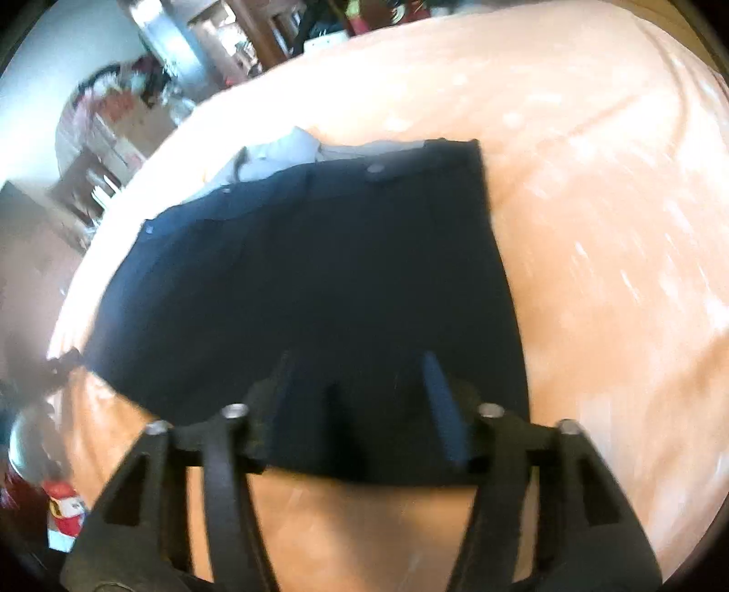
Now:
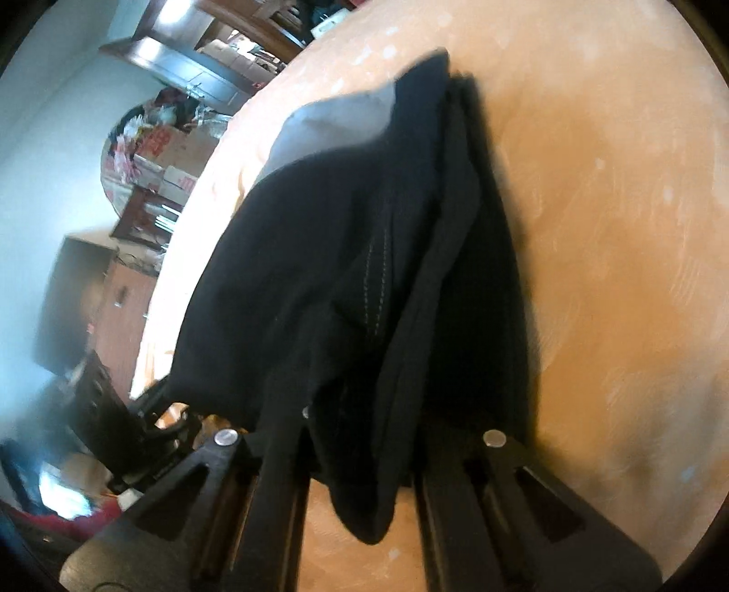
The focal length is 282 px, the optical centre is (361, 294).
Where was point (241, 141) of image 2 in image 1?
[205, 136]
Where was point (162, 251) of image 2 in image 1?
[91, 226]
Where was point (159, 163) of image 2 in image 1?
[115, 131]
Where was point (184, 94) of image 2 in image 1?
[161, 67]
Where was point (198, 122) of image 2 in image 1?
[163, 100]
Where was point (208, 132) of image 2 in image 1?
[169, 114]
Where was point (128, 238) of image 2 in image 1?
[62, 202]
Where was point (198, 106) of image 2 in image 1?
[169, 84]
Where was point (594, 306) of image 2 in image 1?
[527, 352]
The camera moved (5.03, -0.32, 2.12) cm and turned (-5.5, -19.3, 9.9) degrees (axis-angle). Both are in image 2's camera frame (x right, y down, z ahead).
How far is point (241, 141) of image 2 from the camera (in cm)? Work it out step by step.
Match in image 1: (205, 136)
Lens distortion: too large to triangulate
Depth by eye ≈ 64.1 cm
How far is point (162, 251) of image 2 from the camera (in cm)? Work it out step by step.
Match in image 1: (91, 226)
Lens distortion: too large to triangulate
Depth by eye ≈ 149.3 cm
